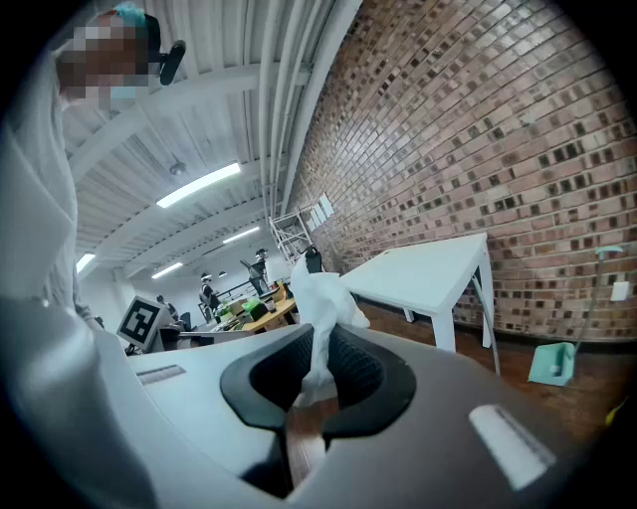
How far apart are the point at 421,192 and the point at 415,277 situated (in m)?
0.582

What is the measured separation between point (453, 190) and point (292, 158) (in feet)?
7.846

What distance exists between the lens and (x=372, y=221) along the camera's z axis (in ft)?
4.337

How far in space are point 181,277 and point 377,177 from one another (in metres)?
5.940

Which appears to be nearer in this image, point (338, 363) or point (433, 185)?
point (338, 363)

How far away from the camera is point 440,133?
528 millimetres

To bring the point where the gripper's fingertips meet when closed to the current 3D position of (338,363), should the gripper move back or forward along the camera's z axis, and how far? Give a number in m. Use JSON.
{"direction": "back", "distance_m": 0.021}

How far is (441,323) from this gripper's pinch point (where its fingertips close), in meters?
0.497

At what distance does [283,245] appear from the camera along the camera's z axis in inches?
119.05

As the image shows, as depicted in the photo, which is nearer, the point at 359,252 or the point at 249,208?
the point at 359,252

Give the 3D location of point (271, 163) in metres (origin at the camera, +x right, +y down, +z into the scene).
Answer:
(-0.792, -1.414, 2.159)

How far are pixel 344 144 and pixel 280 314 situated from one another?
149.4 centimetres

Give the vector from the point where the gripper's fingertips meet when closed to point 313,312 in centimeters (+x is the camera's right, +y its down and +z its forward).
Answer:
(0.2, -0.7, 0.1)

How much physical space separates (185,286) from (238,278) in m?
1.939

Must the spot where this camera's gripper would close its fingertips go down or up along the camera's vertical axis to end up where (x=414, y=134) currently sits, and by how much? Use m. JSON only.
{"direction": "up", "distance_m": 0.727}

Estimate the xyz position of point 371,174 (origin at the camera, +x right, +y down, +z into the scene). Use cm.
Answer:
(41.0, -61.2, 108.9)

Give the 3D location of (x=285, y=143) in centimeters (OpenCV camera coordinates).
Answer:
(-60.2, -184.2, 221.6)

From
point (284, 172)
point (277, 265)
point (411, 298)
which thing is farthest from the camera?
point (284, 172)

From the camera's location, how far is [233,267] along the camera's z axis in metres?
4.196

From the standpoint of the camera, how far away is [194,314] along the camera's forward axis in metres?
3.806

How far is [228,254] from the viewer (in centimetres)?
417.2

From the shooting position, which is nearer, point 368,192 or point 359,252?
point 368,192

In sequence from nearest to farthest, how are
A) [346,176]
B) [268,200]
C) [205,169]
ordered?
[346,176] → [205,169] → [268,200]

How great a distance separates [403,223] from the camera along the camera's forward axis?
1.027 metres

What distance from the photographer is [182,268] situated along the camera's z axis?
379.1cm

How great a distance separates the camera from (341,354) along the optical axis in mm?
83

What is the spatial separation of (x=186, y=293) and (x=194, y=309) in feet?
1.900
